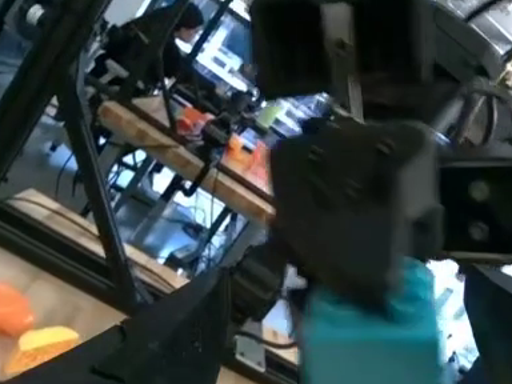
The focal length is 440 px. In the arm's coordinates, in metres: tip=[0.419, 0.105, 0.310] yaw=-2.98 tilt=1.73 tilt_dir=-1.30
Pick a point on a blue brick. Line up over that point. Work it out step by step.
Blue brick: at (374, 339)
Where the gripper would land: (358, 290)
Offset right in the image ≈ 0.004 m
Offset up in the image ≈ -0.017 m
Image right, in the arm's axes = (cos(yaw), sin(yaw)) = (cos(-2.98), sin(-2.98)) = (-0.987, -0.161)
Image up, in the arm's axes = (-sin(yaw), cos(yaw)) = (0.161, -0.987)
Move = offset right · image right + offset up · image up = 0.004 · (-0.987, -0.161) + (-0.017) · (0.161, -0.987) = (-0.007, 0.016) m
New position = tip + move = (0.419, 0.105) + (-0.007, 0.016) = (0.412, 0.121) m
Distance to move = √((-0.007)² + 0.016²) = 0.017 m
Lined up to begin with (within 0.02 m)? 0.017 < 0.02, so yes
